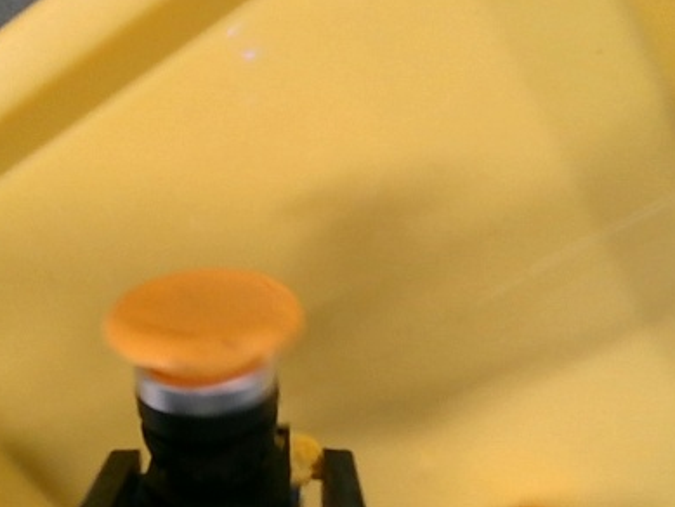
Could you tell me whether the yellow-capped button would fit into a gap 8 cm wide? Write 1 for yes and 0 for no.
1

